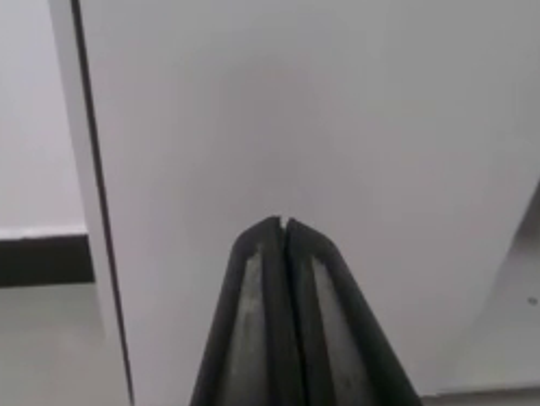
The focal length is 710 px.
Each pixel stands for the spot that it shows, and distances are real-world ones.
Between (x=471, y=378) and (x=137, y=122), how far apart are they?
37.0cm

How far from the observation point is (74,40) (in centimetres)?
29.5

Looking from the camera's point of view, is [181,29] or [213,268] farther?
[213,268]

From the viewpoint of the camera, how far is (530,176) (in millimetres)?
394

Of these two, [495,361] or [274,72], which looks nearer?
[274,72]

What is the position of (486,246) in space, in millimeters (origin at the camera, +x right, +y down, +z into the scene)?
(126, 26, 426)

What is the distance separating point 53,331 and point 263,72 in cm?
49.6

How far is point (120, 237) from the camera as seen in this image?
37.6 centimetres

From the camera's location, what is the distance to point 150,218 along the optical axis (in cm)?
37.0

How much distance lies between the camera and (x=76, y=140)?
328 millimetres

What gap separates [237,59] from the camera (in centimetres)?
31.6

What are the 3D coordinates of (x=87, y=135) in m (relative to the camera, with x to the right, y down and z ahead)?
(-0.084, -0.030, 0.326)

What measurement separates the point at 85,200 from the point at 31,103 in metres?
0.307

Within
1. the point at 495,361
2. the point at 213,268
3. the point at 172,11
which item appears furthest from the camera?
the point at 495,361

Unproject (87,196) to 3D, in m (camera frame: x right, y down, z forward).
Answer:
(-0.091, -0.003, 0.351)

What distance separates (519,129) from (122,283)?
22.6cm

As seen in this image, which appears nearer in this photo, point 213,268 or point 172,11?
point 172,11

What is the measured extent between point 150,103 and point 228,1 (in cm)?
5.8

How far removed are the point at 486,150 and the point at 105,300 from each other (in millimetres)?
224

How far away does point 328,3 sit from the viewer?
30.6 cm

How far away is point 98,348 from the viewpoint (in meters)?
0.711

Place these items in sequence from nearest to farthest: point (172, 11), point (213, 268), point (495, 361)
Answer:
1. point (172, 11)
2. point (213, 268)
3. point (495, 361)

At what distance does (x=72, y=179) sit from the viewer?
0.686 metres
